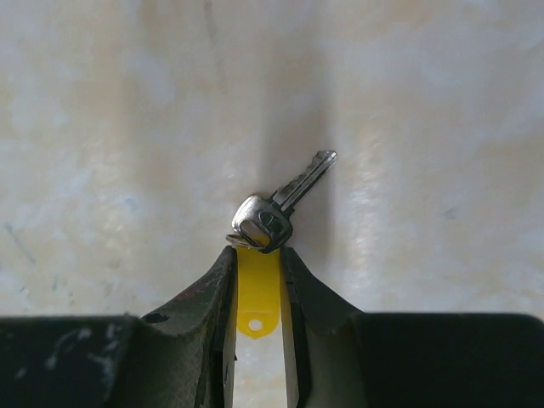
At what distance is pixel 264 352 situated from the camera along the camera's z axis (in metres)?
0.171

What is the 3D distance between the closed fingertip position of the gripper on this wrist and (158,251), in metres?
0.051

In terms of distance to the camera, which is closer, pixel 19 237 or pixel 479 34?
pixel 479 34

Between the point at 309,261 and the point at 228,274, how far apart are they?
53mm

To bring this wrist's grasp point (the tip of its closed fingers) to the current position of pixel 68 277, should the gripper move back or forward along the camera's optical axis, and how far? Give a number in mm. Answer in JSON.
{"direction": "forward", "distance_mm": 19}

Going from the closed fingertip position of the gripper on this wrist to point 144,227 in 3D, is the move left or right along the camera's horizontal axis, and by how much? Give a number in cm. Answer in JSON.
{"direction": "left", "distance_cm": 5.5}

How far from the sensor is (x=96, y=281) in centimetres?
16.7

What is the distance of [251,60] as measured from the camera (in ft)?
0.415

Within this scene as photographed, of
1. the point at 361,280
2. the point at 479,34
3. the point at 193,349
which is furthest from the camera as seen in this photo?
the point at 361,280

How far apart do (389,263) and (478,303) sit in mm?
45

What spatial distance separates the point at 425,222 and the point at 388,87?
0.190 feet

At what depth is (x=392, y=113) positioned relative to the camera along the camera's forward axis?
0.418 ft

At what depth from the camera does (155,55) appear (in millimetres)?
129

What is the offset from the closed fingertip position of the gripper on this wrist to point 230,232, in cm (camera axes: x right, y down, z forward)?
(-1.5, -0.9, 0.2)

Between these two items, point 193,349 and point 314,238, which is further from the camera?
point 314,238

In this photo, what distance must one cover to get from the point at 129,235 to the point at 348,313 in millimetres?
118

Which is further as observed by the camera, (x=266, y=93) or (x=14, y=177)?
(x=14, y=177)

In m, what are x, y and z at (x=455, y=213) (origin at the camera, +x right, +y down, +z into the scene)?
(0.076, 0.003, 0.138)

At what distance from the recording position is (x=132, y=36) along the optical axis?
12.8 cm

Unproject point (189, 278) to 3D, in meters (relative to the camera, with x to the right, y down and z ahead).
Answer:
(-0.040, 0.035, 0.161)

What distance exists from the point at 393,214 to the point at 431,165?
25 mm

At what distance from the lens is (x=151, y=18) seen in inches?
4.93

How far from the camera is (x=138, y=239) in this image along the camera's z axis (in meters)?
0.157

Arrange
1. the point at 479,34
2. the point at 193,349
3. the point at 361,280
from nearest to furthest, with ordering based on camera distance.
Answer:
the point at 193,349
the point at 479,34
the point at 361,280

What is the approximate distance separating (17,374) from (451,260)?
15.4 centimetres

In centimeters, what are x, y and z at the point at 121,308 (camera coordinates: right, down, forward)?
(-7.8, 5.3, 17.1)

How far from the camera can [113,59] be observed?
13.1 centimetres
